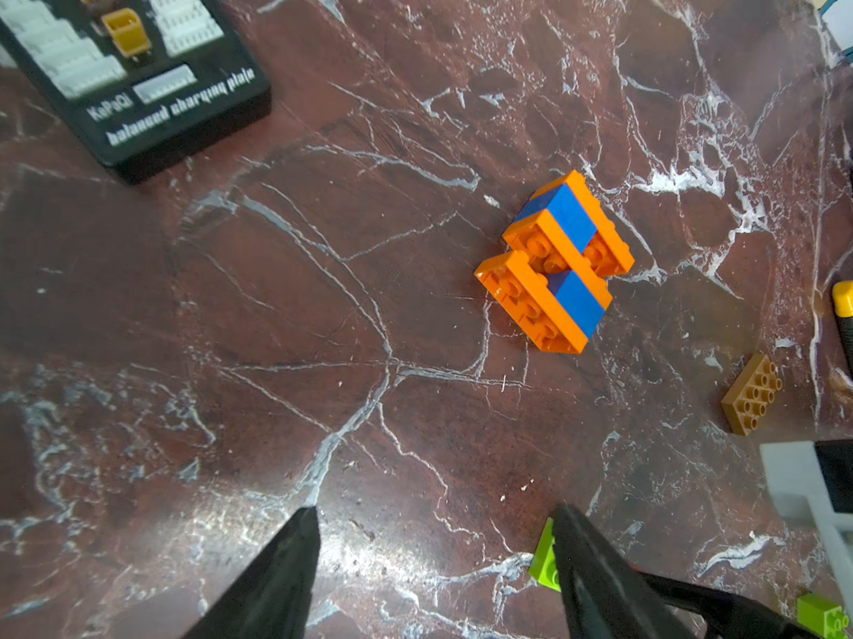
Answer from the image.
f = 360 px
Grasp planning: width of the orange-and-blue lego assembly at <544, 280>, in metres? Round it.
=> Close to 0.07 metres.
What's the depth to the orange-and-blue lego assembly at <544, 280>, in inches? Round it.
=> Looks like 7 inches.
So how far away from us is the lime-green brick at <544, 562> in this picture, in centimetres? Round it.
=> Somewhere near 21 centimetres.
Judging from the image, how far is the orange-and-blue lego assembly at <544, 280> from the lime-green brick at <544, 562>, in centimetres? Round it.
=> Around 15 centimetres, point to point.
